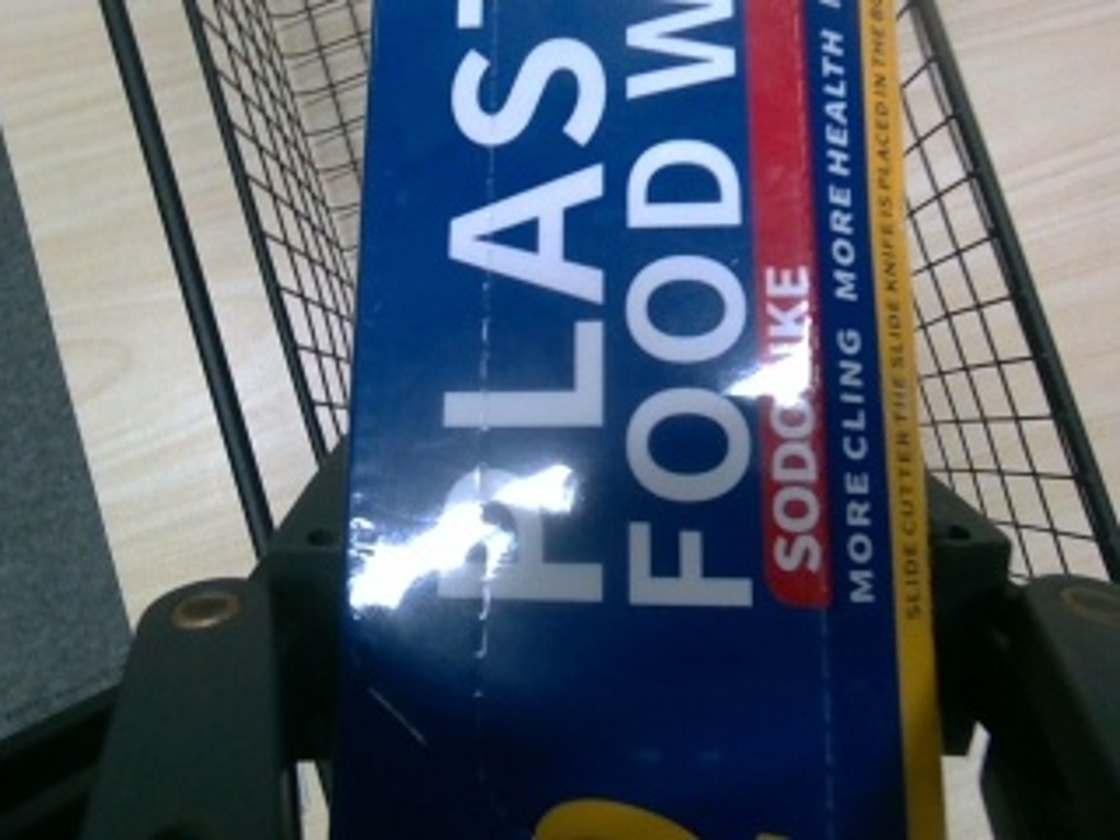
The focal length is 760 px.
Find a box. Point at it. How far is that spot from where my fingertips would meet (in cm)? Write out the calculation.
Where the fingertips would meet: pixel (597, 470), depth ≈ 11.4 cm
Box: pixel (638, 656), depth ≈ 6.6 cm
Forward = object depth − fingertip depth = 6.6 − 11.4 = -4.8 cm
Right of the fingertips ≈ 0.0 cm
Down from the fingertips ≈ 1.3 cm
Straight-line distance = √(forward² + right² + down²) = √((-4.8)² + 0.0² + 1.3²) = 5.0 cm
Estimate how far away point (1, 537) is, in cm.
83.0
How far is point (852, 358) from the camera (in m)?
0.067
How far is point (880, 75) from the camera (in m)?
0.070
